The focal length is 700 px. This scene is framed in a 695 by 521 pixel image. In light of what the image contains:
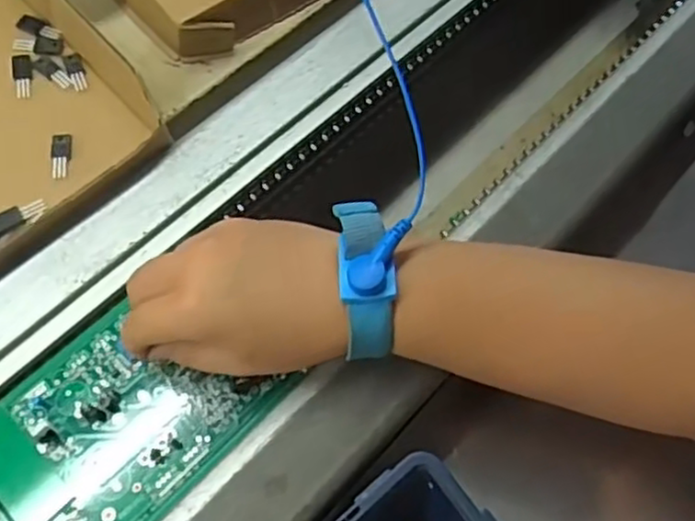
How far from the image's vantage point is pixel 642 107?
39.5 cm

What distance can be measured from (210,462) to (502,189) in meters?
0.206

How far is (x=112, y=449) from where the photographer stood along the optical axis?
0.335m

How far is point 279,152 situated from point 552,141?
0.158 m

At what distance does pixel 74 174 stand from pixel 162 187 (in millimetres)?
56

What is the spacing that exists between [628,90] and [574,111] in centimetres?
3.4

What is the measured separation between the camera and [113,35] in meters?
0.439

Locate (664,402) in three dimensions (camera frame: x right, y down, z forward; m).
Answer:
(0.147, 0.065, 0.318)

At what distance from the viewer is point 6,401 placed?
1.126 ft

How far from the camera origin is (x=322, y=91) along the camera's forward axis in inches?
15.96

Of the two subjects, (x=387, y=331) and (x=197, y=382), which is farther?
(x=197, y=382)

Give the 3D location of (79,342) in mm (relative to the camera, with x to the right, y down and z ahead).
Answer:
(-132, 40, 357)

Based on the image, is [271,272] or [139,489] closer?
[271,272]

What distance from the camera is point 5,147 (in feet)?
1.308

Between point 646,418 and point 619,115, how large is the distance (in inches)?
6.91

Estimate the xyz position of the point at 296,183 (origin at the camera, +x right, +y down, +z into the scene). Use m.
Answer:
(-0.031, -0.049, 0.432)

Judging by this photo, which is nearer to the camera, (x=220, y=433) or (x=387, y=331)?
(x=387, y=331)

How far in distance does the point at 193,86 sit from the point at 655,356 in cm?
30.2

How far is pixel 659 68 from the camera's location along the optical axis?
0.407 meters

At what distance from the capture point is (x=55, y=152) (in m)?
0.395

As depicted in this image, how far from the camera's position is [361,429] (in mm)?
322
